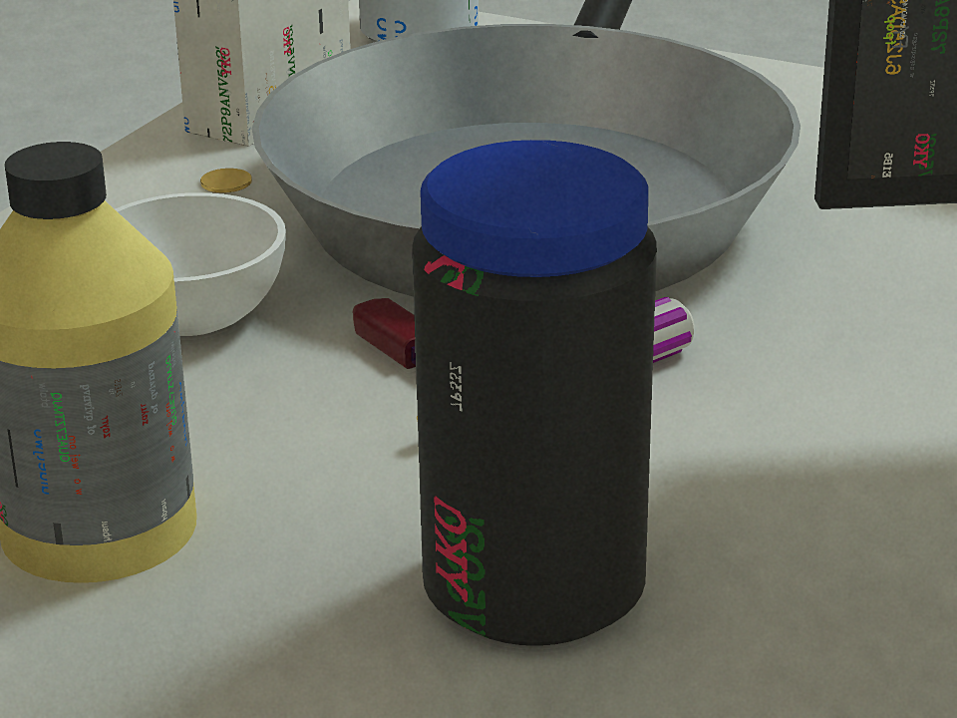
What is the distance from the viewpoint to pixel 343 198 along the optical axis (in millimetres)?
920

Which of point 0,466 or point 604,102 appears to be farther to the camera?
point 604,102

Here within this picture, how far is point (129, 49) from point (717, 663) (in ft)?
10.428

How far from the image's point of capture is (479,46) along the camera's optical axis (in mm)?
995

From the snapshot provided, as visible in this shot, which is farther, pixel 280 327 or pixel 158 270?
pixel 280 327

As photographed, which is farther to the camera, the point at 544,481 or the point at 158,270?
the point at 158,270

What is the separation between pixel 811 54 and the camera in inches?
141.52

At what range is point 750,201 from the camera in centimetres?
83.8

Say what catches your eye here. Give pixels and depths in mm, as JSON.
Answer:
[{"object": "jar", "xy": [534, 388], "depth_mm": 585}, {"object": "coin", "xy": [225, 179], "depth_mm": 945}]

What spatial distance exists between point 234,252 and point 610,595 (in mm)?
286

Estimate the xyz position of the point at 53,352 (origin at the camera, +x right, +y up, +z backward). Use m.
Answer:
(-0.131, 0.002, -0.627)

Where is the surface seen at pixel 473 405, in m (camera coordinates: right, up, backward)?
(-0.002, -0.014, -0.594)

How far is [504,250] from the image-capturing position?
1.863ft

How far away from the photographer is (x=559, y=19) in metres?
3.767

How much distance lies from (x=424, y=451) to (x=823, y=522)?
156 mm

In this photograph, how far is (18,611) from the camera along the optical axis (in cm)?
65.7

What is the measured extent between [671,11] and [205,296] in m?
3.110

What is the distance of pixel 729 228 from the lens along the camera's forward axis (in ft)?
2.773
